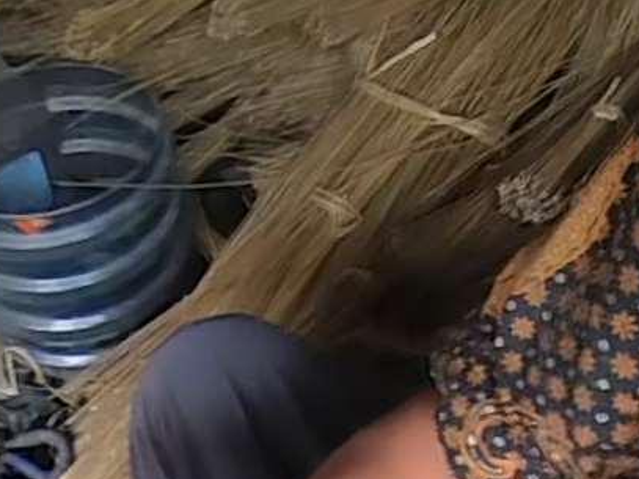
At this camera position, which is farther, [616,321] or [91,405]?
[91,405]

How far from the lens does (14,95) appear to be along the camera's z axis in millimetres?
1000

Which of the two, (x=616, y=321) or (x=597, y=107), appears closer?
(x=616, y=321)

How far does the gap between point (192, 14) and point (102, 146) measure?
19.6 centimetres

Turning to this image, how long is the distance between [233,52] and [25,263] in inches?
13.53

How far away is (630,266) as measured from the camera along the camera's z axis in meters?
0.316

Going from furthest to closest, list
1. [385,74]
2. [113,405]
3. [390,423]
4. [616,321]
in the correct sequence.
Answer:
[385,74], [113,405], [390,423], [616,321]

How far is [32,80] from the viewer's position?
3.287 feet

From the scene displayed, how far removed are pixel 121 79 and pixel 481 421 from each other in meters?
0.733

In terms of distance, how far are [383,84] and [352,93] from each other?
3.9cm

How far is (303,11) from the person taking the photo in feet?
3.427

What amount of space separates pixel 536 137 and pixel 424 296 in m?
0.206

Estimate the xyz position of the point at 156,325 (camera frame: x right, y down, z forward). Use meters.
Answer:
(-0.174, 0.092, 0.947)

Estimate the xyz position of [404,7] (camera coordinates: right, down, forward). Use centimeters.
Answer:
(9.8, -27.0, 104.9)

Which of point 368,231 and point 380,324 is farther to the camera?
point 368,231

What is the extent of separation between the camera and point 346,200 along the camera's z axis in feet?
3.135

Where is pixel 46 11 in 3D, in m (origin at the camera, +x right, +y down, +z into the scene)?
(-0.363, -0.303, 1.175)

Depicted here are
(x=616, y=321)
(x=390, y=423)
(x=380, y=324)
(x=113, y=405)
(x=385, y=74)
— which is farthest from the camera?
(x=385, y=74)

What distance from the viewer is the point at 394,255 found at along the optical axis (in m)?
0.883

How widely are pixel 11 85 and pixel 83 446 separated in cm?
41.3

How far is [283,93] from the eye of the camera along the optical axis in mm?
1091

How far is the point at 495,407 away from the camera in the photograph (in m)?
0.376

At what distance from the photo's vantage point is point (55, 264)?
0.891m
